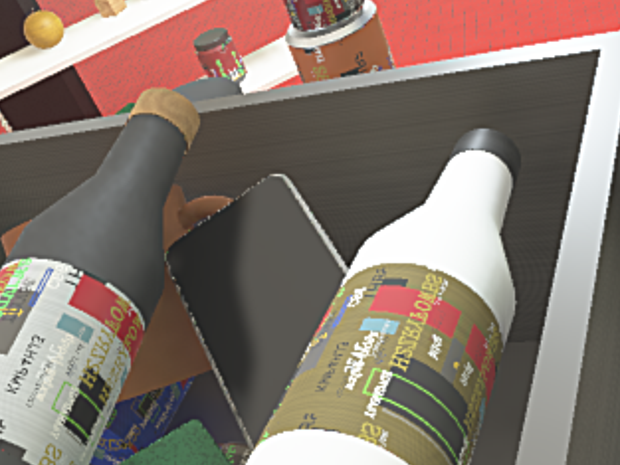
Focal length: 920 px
The surface at column 48, row 107 lies at roughly 2.30 m from the camera.
The straight-line distance between the bottle at column 369, row 444 and the surface at column 280, row 20 is 2.72 m.
The surface at column 30, row 244 has a depth from the camera of 0.36 m.
